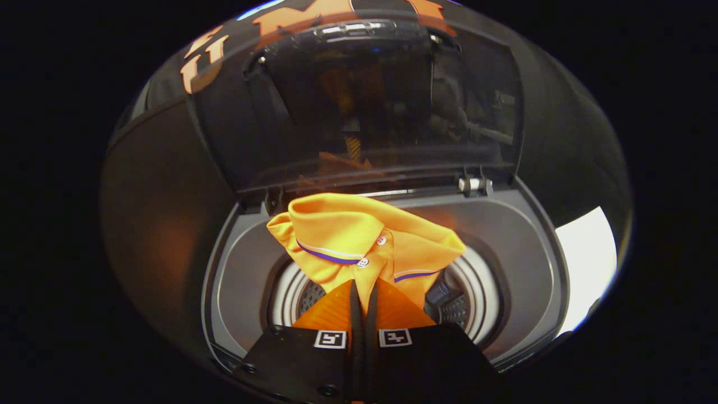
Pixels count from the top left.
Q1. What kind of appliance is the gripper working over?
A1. A top-loading washing machine

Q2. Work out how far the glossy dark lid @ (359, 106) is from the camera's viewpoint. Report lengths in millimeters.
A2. I'd estimate 182 mm.

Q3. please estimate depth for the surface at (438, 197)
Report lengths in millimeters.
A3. Maybe 211 mm.

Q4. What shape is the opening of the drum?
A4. Round

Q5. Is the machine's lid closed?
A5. No, the lid is open.

